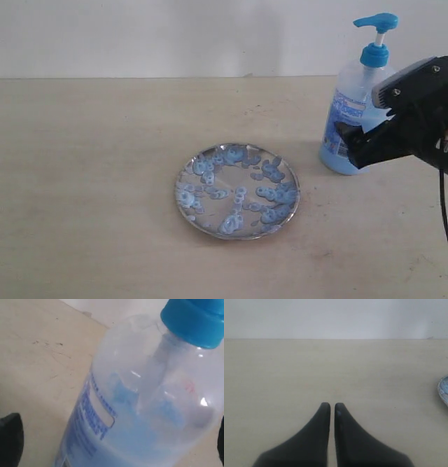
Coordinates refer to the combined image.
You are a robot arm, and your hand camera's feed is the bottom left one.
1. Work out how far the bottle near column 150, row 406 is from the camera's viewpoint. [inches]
4.6 in.
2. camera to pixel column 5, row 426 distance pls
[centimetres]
10.1 cm.
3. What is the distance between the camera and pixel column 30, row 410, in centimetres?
28.3 cm.
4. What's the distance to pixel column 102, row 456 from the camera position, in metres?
0.138 m.
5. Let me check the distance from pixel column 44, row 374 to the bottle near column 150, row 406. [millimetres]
239 mm.
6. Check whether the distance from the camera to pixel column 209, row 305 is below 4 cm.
No.
